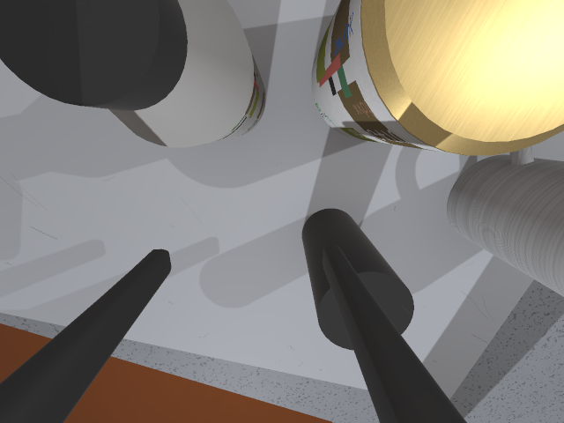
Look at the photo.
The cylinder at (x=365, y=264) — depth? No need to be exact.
11 cm

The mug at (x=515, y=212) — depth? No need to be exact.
13 cm

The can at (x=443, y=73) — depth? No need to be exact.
6 cm

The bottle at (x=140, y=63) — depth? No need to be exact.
4 cm

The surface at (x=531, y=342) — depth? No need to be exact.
23 cm

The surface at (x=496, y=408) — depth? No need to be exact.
26 cm

